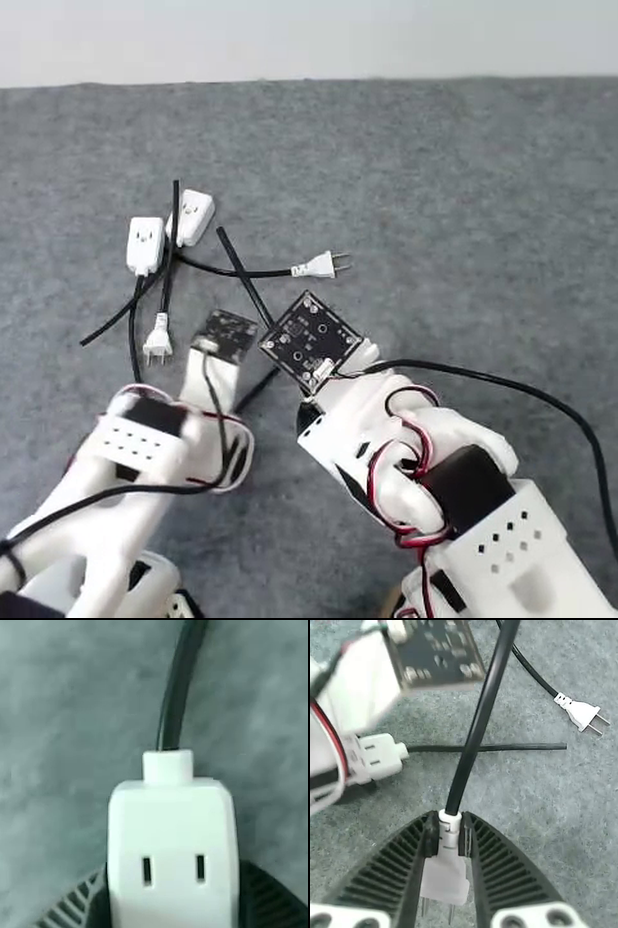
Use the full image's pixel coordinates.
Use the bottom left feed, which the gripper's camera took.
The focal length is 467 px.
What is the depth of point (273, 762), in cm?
11.0
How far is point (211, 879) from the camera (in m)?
0.097
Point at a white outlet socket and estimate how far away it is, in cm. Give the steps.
Position in the image: (173, 838)
Edge pixels: (109, 875), (237, 868)
Size in the image = sqrt((237 - 109)^2 + (875 - 868)^2) = 128 px
Real size ≈ 2.7 cm
Distance from the camera = focal length * real size / size in the image = 467 * 2.7 / 128 = 9.9 cm
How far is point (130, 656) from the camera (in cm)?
10.4
